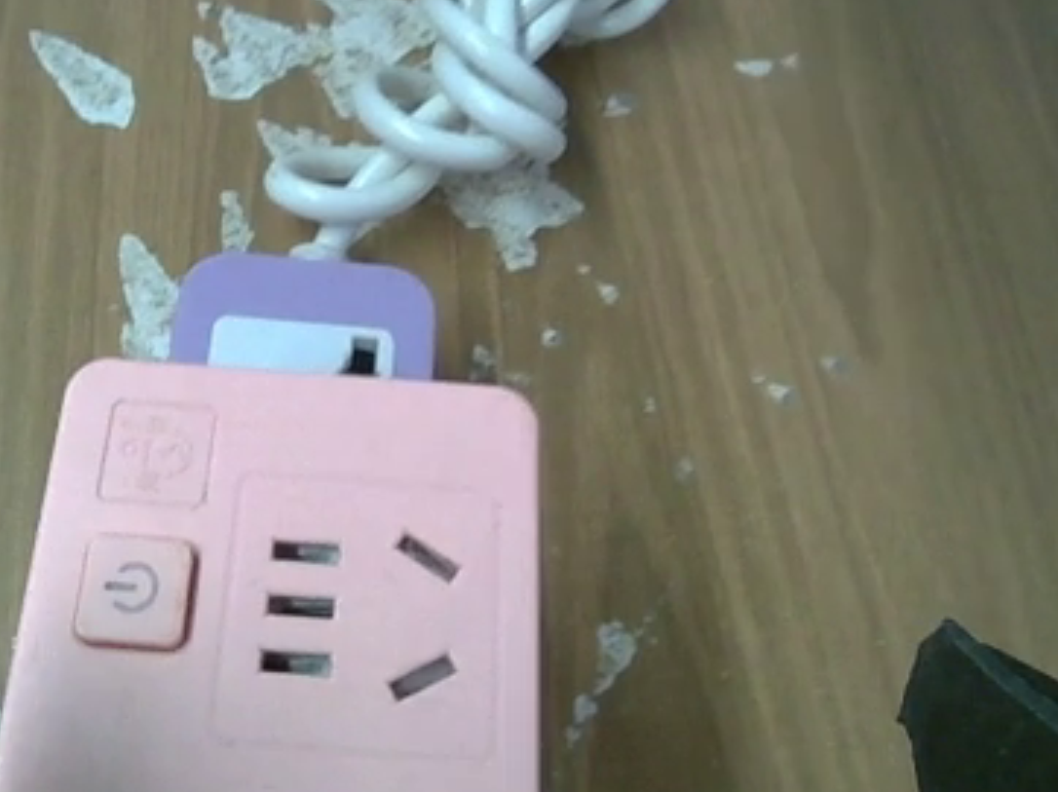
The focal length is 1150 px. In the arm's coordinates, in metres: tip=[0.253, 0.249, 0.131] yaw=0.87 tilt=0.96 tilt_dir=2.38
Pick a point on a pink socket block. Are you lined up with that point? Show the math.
Pink socket block: pixel (334, 737)
Where the gripper would land if lowered straight down: (349, 769)
Offset right in the picture ≈ -0.002 m
Offset up in the picture ≈ 0.004 m
Picture right, in the arm's axes = (cos(yaw), sin(yaw)) = (cos(0.87), sin(0.87)) = (0.645, 0.764)
Picture up, in the arm's axes = (-sin(yaw), cos(yaw)) = (-0.764, 0.645)
Move = offset right · picture right + offset up · picture up = -0.002 · (0.645, 0.764) + 0.004 · (-0.764, 0.645) = (-0.004, 0.001) m
Target = tip + move = (0.253, 0.249) + (-0.004, 0.001) = (0.249, 0.250) m
Length of the move = √((-0.004)² + 0.001²) = 0.004 m
Lined up (within 0.02 m)? 0.004 < 0.02, so yes
